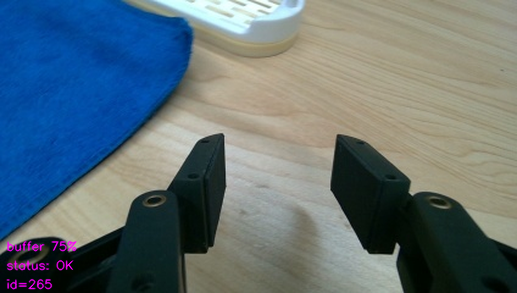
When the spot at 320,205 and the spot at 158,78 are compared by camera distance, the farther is the spot at 158,78.
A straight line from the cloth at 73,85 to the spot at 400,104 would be 19.5 centimeters long.
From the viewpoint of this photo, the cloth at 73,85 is 14.8 centimeters away.
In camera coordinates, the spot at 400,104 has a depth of 16.8 centimeters.
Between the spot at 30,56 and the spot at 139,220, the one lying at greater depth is the spot at 30,56.
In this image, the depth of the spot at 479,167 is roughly 14.6 centimeters.
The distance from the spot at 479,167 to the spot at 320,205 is 9.8 centimeters.
